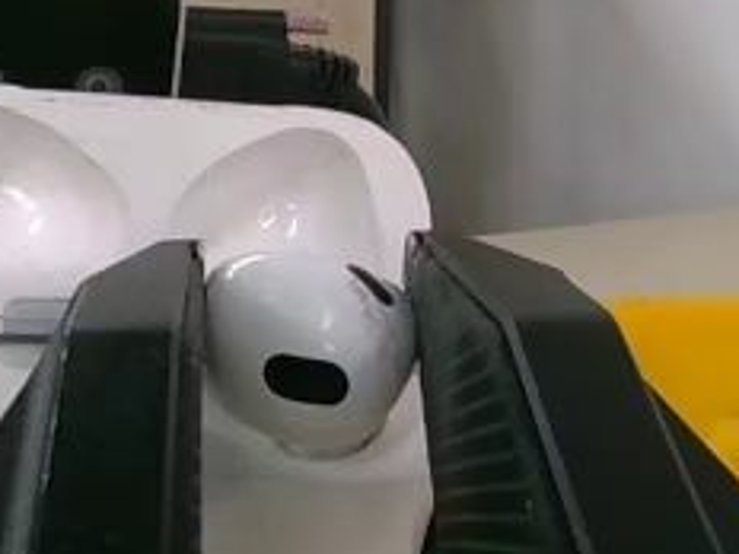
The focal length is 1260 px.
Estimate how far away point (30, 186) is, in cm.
13.2
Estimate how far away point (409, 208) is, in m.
0.130
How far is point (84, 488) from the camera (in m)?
0.065
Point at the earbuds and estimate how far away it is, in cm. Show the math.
Position in the image: (310, 335)
Edge pixels: (308, 253), (308, 456)
Span in the image = 456 - 253 = 203 px
Physical span: about 1.6 cm
Distance from the camera = focal length * physical span / span in the image = 1260 * 1.6 / 203 = 9.9 cm
